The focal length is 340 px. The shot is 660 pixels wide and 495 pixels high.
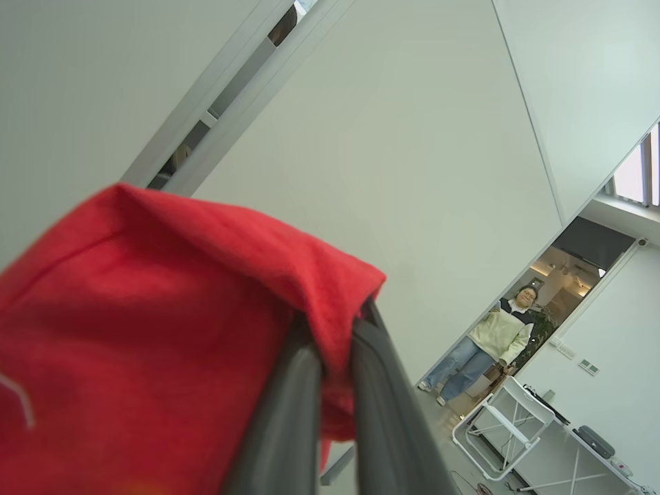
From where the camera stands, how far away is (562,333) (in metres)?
2.801

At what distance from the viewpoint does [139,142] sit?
447mm

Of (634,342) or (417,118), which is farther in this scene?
(634,342)

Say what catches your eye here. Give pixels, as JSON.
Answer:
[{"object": "person", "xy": [497, 344]}]

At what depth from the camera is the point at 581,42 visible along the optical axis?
0.770 meters

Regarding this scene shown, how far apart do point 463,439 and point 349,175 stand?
10.253 ft

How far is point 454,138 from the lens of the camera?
2.313 ft

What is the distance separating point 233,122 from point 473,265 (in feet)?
2.508

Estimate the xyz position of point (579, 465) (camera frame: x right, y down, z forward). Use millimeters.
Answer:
(1870, 1638, 2461)

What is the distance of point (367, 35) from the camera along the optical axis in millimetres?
520

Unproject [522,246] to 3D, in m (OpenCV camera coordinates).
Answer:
(0.604, -0.003, 1.058)

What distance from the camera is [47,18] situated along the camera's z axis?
1.125ft

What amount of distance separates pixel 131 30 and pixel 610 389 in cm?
342.7

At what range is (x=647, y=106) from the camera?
1.016 meters

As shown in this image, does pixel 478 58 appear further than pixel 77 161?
Yes

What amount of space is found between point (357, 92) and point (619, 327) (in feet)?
10.267

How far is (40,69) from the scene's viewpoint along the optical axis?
362 mm

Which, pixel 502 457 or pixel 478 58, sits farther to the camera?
pixel 502 457
